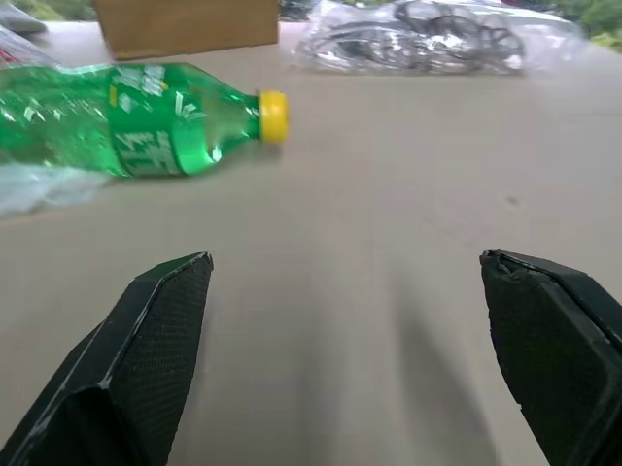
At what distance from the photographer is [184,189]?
0.684 feet

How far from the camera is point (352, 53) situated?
375 millimetres

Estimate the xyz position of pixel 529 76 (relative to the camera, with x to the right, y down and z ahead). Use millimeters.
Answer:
(225, -159, 381)

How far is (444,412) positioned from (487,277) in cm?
4.3

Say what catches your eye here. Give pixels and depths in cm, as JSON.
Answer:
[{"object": "green bottle", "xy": [136, 116], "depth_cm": 18.3}]

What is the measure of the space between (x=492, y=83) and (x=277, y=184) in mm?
275

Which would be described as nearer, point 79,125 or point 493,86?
point 79,125

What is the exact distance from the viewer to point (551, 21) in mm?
365

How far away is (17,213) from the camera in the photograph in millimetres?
183

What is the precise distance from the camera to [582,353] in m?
0.06

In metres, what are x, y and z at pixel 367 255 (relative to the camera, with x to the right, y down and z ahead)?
(0.026, 0.010, 0.163)

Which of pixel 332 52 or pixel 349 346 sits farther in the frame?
pixel 332 52

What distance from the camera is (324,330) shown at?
0.432 feet

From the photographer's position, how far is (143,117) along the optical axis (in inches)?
7.20

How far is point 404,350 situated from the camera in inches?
4.93

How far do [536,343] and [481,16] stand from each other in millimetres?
387

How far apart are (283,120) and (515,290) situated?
0.16m

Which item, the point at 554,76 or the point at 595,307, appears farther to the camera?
the point at 554,76
